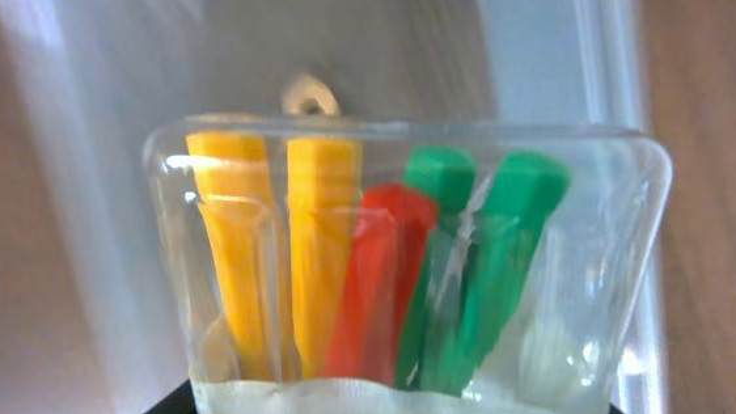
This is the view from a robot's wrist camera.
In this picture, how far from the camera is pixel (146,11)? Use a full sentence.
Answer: Pixel (146,11) lies at roughly 24.4 cm from the camera.
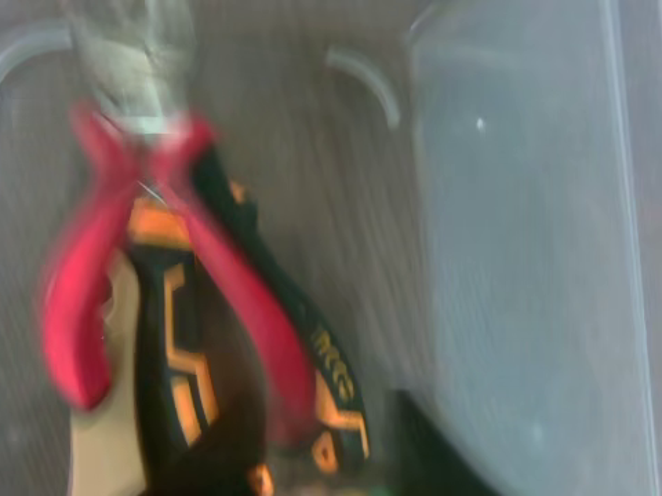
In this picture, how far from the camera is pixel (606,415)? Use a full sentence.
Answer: Pixel (606,415) lies at roughly 21.0 cm from the camera.
